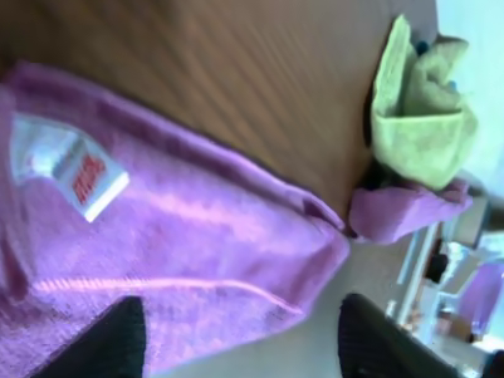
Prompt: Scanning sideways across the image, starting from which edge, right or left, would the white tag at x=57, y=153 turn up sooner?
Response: Left

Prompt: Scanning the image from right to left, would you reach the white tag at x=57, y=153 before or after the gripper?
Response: After

